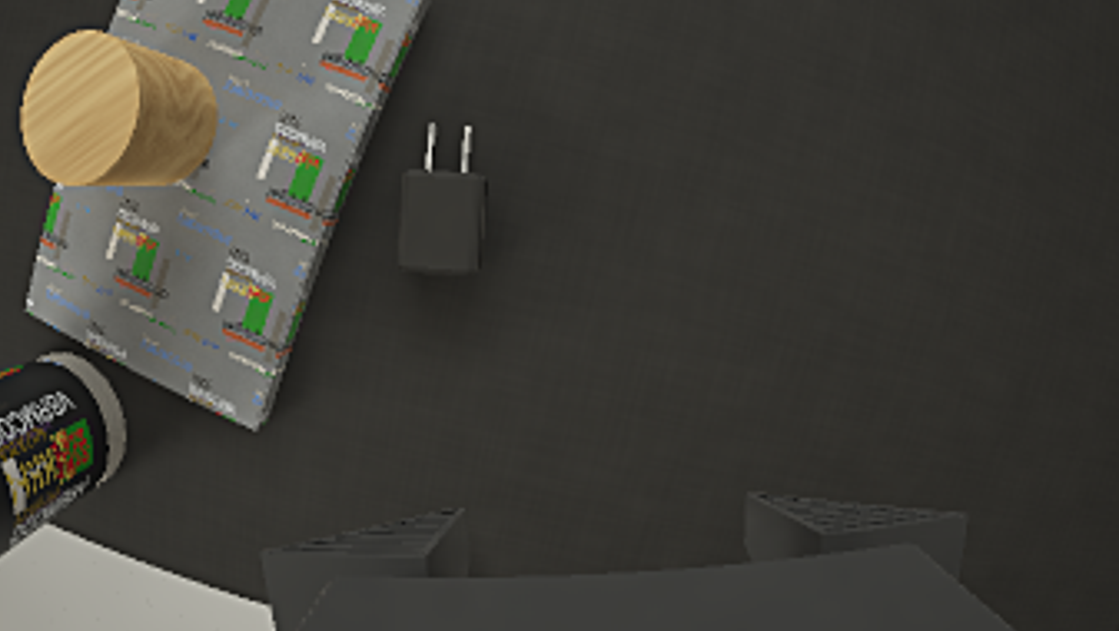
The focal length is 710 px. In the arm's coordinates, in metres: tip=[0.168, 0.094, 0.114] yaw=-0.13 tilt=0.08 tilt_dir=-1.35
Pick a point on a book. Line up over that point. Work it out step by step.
Book: pixel (263, 177)
Spot straight below the gripper: (577, 391)
Offset right in the image ≈ -0.115 m
Offset up in the image ≈ 0.090 m
Image right, in the arm's axes = (cos(yaw), sin(yaw)) = (cos(-0.13), sin(-0.13)) = (0.992, -0.130)
Image up, in the arm's axes = (-sin(yaw), cos(yaw)) = (0.130, 0.992)
Move = offset right × image right + offset up × image up = -0.115 × (0.992, -0.130) + 0.090 × (0.130, 0.992) = (-0.102, 0.104) m
New position = tip + move = (0.168, 0.094) + (-0.102, 0.104) = (0.066, 0.198) m
Distance to move = √((-0.102)² + 0.104²) = 0.146 m
Lined up before the move (within 0.02 m)? 0.146 ≥ 0.02, so no
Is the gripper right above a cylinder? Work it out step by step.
Cylinder: pixel (117, 114)
Spot straight below the gripper: (577, 391)
Offset right in the image ≈ -0.142 m
Offset up in the image ≈ 0.112 m
Image right, in the arm's axes = (cos(yaw), sin(yaw)) = (cos(-0.13), sin(-0.13)) = (0.992, -0.130)
Image up, in the arm's axes = (-sin(yaw), cos(yaw)) = (0.130, 0.992)
Move = offset right × image right + offset up × image up = -0.142 × (0.992, -0.130) + 0.112 × (0.130, 0.992) = (-0.126, 0.130) m
New position = tip + move = (0.168, 0.094) + (-0.126, 0.130) = (0.042, 0.224) m
Distance to move = √((-0.126)² + 0.130²) = 0.181 m
Lined up (within 0.02 m)? 0.181 ≥ 0.02, so no
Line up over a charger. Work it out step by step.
Charger: pixel (443, 217)
Spot straight below the gripper: (577, 391)
Offset right in the image ≈ -0.045 m
Offset up in the image ≈ 0.071 m
Image right, in the arm's axes = (cos(yaw), sin(yaw)) = (cos(-0.13), sin(-0.13)) = (0.992, -0.130)
Image up, in the arm's axes = (-sin(yaw), cos(yaw)) = (0.130, 0.992)
Move = offset right × image right + offset up × image up = -0.045 × (0.992, -0.130) + 0.071 × (0.130, 0.992) = (-0.035, 0.076) m
New position = tip + move = (0.168, 0.094) + (-0.035, 0.076) = (0.133, 0.170) m
Distance to move = √((-0.035)² + 0.076²) = 0.084 m
Lined up before the move (within 0.02 m)? 0.084 ≥ 0.02, so no
